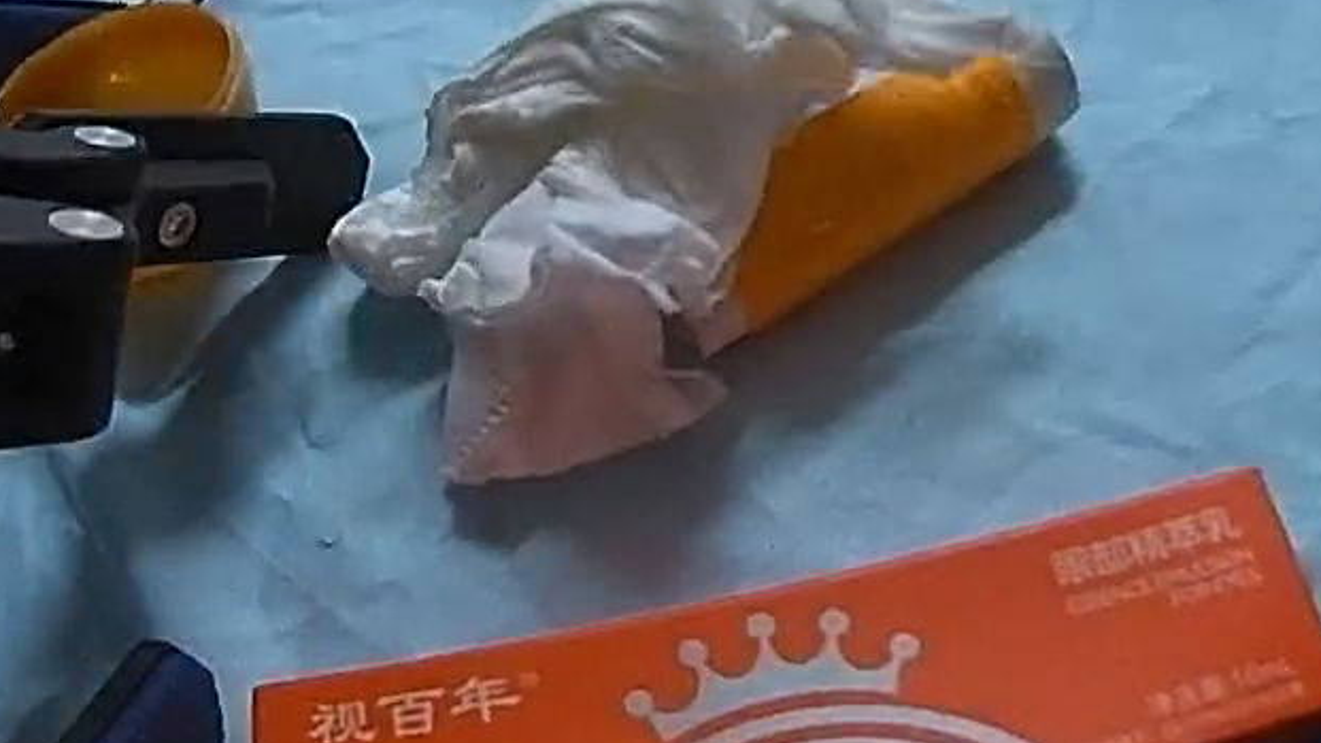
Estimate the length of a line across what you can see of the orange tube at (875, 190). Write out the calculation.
Physical size ~ 1.7 cm
Opposite edges: (824, 111), (905, 236)
Size in the image = sqrt((905 - 824)**2 + (236 - 111)**2) = 149 px
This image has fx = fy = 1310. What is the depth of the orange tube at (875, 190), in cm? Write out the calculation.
Depth = focal length * physical size / size in the image = 1310 * 1.7 / 149 = 14.9 cm
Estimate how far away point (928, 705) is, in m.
0.098
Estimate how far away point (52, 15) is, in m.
0.178
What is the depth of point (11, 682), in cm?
13.3
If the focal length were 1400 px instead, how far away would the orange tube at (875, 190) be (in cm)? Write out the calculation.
Depth = focal length * physical size / size in the image = 1400 * 1.7 / 149 = 16.0 cm
